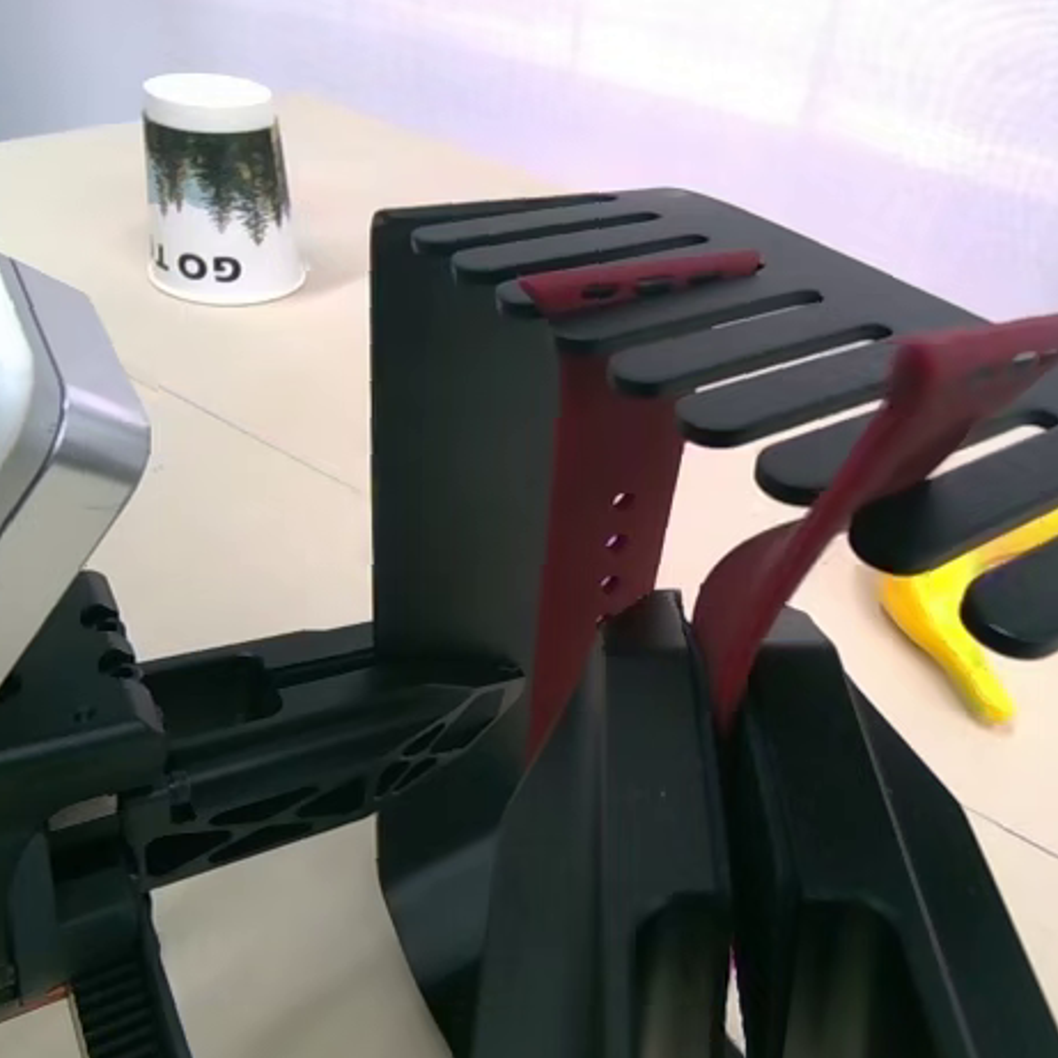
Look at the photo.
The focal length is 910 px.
What distance is the white cup seen at (x=223, y=251) from the camera at?
(a) 44.0 centimetres (b) 83.4 centimetres (c) 158.0 centimetres (d) 299.4 centimetres
a
What's the end-to-end length of the white cup seen at (x=223, y=251)?
(a) 18.4 centimetres (b) 10.9 centimetres (c) 31.0 centimetres (d) 6.5 centimetres
b
open gripper how much for the white cup seen at (x=223, y=251)?
(a) 6.2 centimetres (b) 10.8 centimetres
a
Estimate the distance from the camera to the maroon strap seen at (x=953, y=379).
(a) 6.0 centimetres (b) 3.9 centimetres
a
